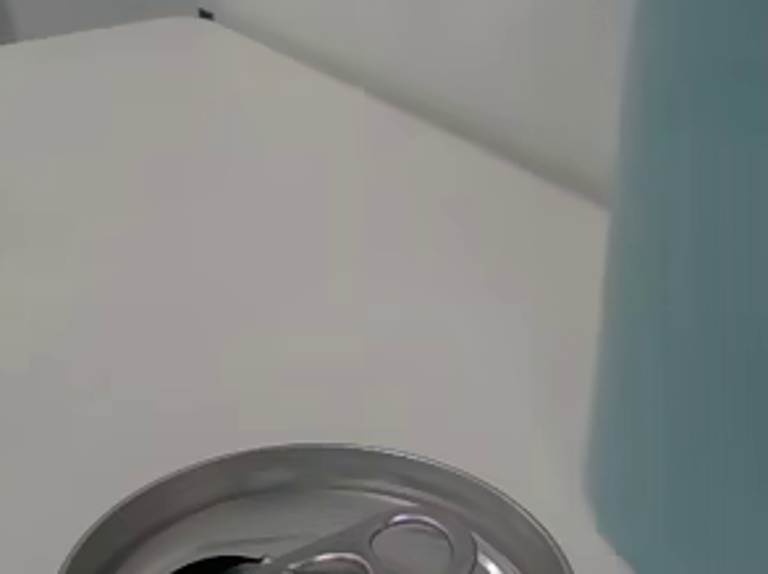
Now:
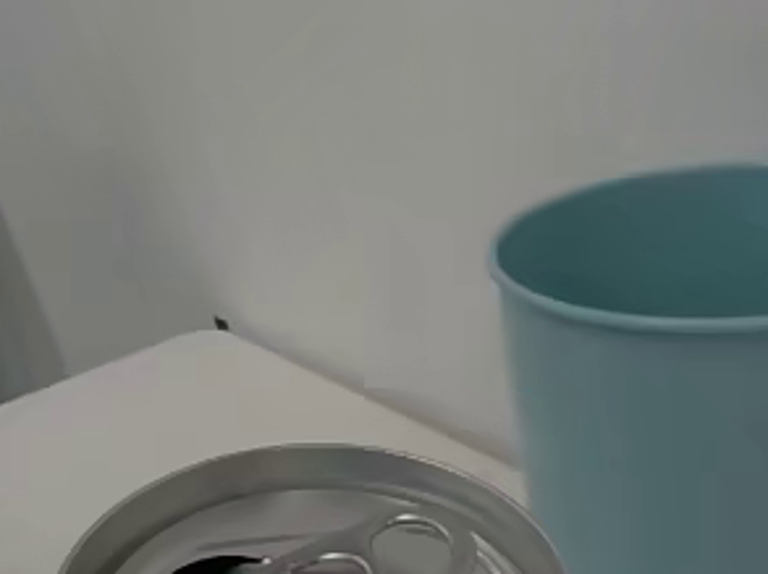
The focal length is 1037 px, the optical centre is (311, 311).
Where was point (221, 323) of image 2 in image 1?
[205, 14]
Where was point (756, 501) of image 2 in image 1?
out of view
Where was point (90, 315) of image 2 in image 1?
[61, 23]
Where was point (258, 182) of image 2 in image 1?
out of view
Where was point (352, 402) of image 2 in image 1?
[351, 99]
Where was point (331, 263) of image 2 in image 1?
out of view
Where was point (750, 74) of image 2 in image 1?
out of view
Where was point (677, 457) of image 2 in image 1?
out of view
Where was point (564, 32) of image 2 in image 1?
out of view
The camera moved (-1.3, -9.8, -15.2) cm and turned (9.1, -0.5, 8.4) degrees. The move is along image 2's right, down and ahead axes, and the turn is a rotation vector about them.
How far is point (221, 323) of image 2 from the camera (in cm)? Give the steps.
Match in image 1: (205, 14)
Lens distortion: small
With the camera's turn undone = (205, 14) rotated by (-9.1, 0.5, -8.4) degrees = (188, 203)
Parallax in y = 203 - 323 = -120 px
Pixels from centre = 203 - 311 = -108 px
Depth = (focal length · move down - pixels from centre · move ahead) / parallax = (1037 · (-9.8) - (-108) · (-15.2)) / (-120) = (-10162.6 - 1641.6) / (-120) = -11804.2 / (-120) = 98.4 cm
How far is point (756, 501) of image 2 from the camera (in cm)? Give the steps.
Match in image 1: out of view, so can't triangulate
Depth by eye ≈ 30.6 cm
